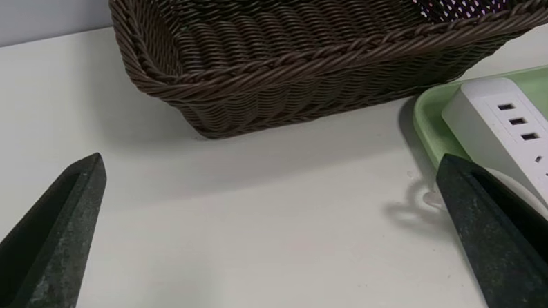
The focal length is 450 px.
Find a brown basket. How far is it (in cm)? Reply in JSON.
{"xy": [283, 29], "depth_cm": 41.2}
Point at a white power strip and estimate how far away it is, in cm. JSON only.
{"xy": [511, 141], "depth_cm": 29.6}
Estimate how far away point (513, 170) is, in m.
0.288
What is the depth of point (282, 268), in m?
0.301
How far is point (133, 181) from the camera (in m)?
0.348
